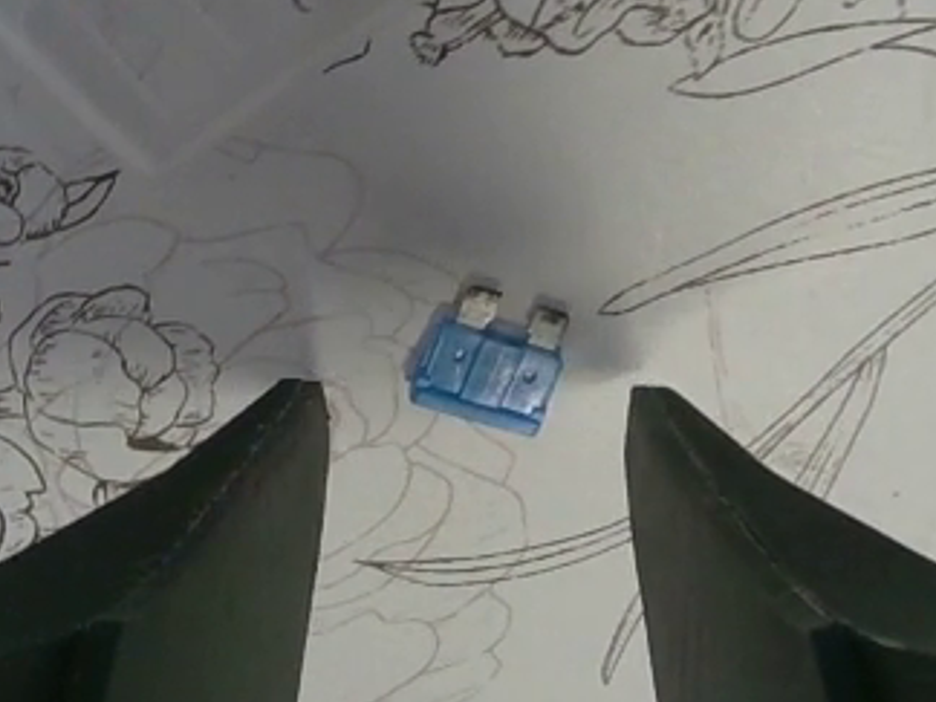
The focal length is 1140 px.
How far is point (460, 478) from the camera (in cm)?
16.8
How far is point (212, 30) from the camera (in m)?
0.133
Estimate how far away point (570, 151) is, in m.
0.143
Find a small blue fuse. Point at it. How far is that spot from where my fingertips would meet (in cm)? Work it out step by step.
Where the fingertips would meet: at (439, 406), depth ~ 15.0 cm
Small blue fuse: at (481, 368), depth ~ 15.5 cm
Forward = object depth - fingertip depth = 15.5 - 15.0 = 0.5 cm
Right of the fingertips ~ 0.5 cm
Down from the fingertips ~ -0.5 cm
Total distance = sqrt(forward**2 + right**2 + down**2) = sqrt(0.5**2 + 0.5**2 + (-0.5)**2) = 0.9 cm
